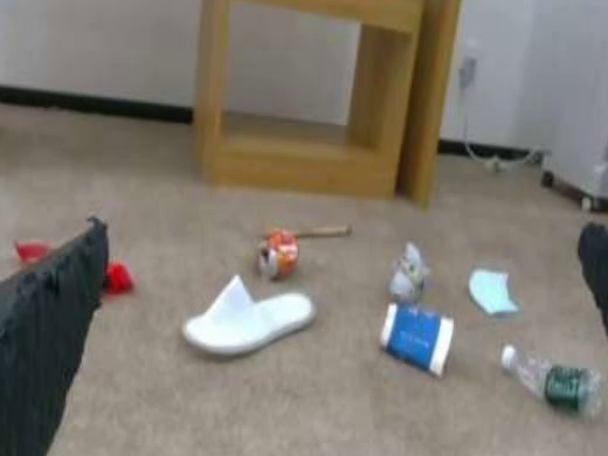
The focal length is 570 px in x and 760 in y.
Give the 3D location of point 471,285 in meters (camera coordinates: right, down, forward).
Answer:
(0.382, 0.099, 1.276)

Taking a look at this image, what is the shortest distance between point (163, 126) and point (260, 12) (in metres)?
0.481

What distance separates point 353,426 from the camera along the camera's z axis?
817 millimetres

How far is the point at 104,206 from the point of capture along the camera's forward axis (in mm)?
1331

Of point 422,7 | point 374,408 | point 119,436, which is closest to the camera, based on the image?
point 119,436

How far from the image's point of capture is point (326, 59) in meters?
2.215

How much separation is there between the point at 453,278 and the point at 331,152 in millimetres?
545

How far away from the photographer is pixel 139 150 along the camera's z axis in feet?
5.728

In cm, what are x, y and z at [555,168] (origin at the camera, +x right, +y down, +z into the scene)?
(101.5, -17.8, 226.0)

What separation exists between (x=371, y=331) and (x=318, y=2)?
0.800 m

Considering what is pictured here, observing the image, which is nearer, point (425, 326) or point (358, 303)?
point (425, 326)

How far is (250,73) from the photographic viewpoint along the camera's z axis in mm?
2141

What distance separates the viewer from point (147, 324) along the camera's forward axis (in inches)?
37.29

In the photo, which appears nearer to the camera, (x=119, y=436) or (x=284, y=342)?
(x=119, y=436)

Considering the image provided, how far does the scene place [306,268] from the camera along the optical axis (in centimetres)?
124.3

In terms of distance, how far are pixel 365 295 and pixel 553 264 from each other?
67.1cm

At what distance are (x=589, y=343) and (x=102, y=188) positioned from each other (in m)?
1.171

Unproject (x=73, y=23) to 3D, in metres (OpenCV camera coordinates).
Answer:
(-0.801, -0.530, 1.938)

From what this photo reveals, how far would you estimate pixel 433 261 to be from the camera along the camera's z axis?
140.1 centimetres

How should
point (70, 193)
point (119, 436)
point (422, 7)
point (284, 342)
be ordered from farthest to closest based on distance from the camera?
point (422, 7) > point (70, 193) > point (284, 342) > point (119, 436)

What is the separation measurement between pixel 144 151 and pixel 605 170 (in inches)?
63.89

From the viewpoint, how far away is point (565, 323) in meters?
1.246
